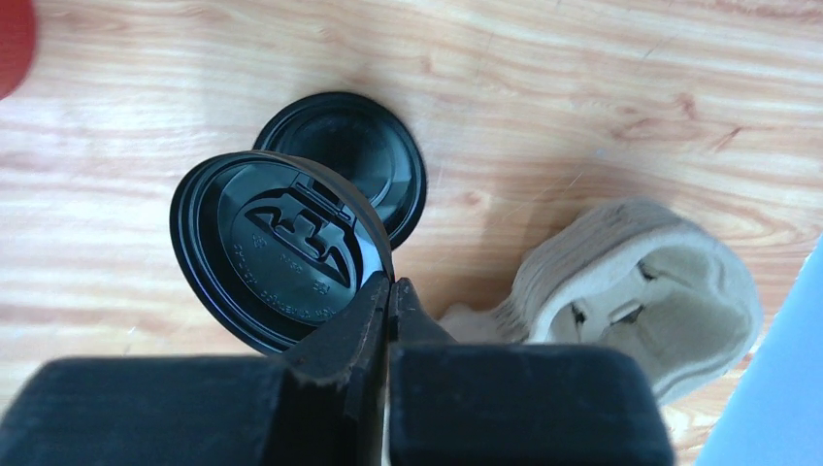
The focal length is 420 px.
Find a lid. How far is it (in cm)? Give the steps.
Pixel: (335, 128)
Edges: (289, 106), (424, 203)
Apparent size = sqrt((424 - 289)**2 + (203 - 106)**2) = 166 px
Real size ~ 9.1 cm
Distance from the camera = focal length * real size / apparent size = 420 * 9.1 / 166 = 23.0 cm
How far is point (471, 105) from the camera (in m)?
0.237
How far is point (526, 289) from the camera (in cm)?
22.4
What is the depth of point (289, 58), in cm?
21.8
